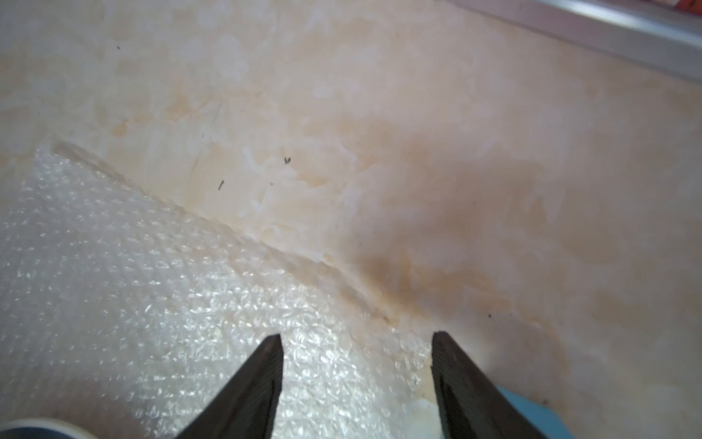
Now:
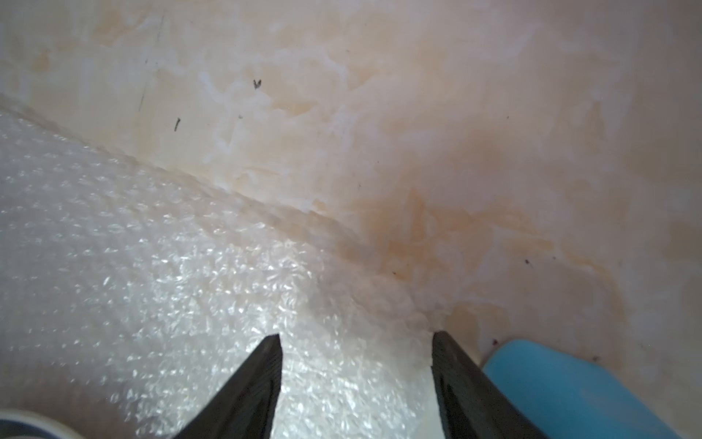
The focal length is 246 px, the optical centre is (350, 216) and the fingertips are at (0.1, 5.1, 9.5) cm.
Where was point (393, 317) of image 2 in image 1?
[382, 355]
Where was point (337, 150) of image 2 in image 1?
[345, 216]
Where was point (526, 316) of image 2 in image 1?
[490, 361]
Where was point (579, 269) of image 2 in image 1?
[530, 325]
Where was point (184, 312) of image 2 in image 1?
[209, 340]
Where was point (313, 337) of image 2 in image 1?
[315, 368]
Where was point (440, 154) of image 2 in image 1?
[424, 225]
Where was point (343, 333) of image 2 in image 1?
[341, 366]
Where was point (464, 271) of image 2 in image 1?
[440, 320]
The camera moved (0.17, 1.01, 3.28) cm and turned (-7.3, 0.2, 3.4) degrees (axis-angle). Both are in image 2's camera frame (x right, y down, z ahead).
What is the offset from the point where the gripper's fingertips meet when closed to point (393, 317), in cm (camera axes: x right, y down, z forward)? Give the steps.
Match in image 1: (382, 355)
Lens distortion: small
With the camera's turn undone = (382, 355) rotated by (7.3, -0.2, -3.4) degrees = (386, 314)
Parallax in x = 386 − 393 = -7 px, too small to triangulate
Estimated depth ≈ 11.2 cm
Right of the camera ≈ 2.0 cm
Down from the camera ≈ 4.3 cm
Offset = (right, down, depth) − fingertips = (2.0, 4.3, 11.2) − (0.1, 5.1, 9.5) = (1.9, -0.8, 1.7) cm
Would the fingertips close on that exact spot? no
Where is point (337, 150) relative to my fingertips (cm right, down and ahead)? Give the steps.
Match in image 1: (345, 216)
Lens distortion: small, but non-square pixels can throw off triangulation
Estimated depth ≈ 11.7 cm
Right of the camera ≈ -0.6 cm
Down from the camera ≈ -2.9 cm
Offset = (right, down, depth) − fingertips = (-0.6, -2.9, 11.7) − (0.1, 5.1, 9.5) = (-0.7, -8.0, 2.2) cm
Would the fingertips close on that exact spot? no
